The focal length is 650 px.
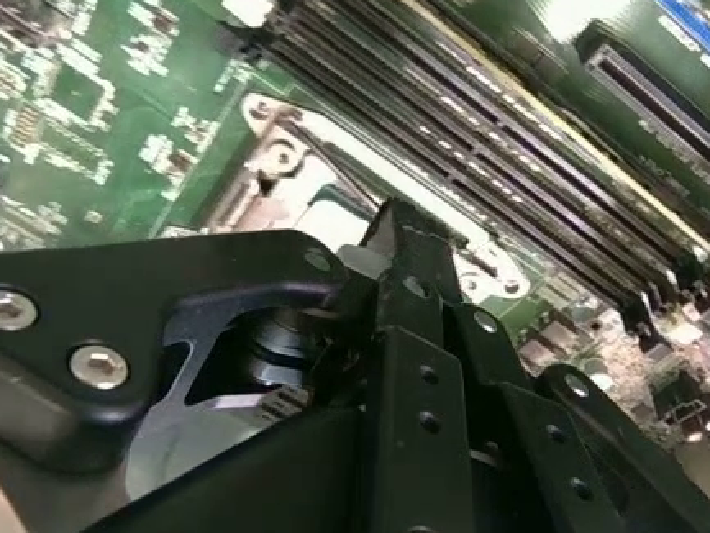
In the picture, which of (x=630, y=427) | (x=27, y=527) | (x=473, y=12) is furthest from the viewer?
(x=473, y=12)

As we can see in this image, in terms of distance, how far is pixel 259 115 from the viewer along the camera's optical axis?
0.601 feet

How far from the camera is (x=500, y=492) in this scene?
8.5 cm

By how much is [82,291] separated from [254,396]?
0.121 ft

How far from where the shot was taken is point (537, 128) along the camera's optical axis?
17.4 cm

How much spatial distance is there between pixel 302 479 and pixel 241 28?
0.385 feet

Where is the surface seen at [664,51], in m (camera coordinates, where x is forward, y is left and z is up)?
(0.159, -0.076, 0.053)

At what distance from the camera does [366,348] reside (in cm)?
10.1

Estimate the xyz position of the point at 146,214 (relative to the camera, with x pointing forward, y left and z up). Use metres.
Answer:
(0.210, 0.067, 0.017)

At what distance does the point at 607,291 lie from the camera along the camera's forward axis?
0.197m

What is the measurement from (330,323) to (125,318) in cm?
3.9

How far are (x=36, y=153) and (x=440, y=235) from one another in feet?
0.432

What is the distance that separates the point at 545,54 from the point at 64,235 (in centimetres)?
16.2

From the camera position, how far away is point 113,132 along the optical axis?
0.638 feet

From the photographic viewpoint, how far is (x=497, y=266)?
201mm

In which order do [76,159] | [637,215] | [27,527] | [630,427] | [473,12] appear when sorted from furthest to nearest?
[76,159]
[637,215]
[473,12]
[630,427]
[27,527]

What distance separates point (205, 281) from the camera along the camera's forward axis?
0.303ft

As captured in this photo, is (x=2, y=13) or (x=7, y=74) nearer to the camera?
(x=2, y=13)

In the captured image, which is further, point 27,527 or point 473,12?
point 473,12

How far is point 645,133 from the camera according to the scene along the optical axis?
6.74 inches

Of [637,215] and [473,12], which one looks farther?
[637,215]

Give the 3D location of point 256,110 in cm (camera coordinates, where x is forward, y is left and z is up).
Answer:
(18.3, 2.8, 4.4)

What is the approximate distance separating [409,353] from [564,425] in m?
0.025
